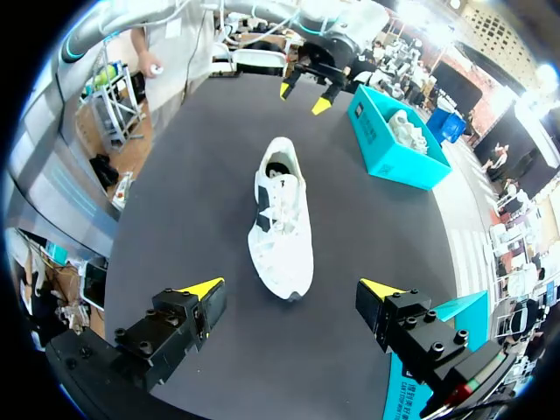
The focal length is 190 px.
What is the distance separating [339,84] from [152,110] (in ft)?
3.050

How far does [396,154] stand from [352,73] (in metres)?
1.543

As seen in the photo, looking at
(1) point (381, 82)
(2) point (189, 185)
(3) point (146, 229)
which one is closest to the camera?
(3) point (146, 229)

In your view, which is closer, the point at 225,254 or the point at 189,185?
the point at 225,254

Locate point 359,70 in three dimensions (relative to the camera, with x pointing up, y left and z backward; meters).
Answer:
(1.374, -0.633, -1.261)

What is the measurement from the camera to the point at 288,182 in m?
0.307

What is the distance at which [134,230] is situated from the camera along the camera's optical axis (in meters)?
0.294

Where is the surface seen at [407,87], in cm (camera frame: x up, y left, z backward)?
(318.0, -284.9, -306.5)

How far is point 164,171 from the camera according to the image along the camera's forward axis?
37.4 cm

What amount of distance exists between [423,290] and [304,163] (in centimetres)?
47.5

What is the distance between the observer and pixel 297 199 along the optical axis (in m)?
0.303

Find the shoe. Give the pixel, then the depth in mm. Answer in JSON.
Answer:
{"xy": [282, 221], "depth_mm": 291}

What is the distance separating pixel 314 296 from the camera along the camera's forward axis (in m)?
0.325

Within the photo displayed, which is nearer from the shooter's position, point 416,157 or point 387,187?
point 416,157

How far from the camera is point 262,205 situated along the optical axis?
1.007 feet

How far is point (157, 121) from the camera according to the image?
0.680 m

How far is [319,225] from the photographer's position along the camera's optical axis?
395 mm

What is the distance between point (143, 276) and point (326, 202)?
0.437 m
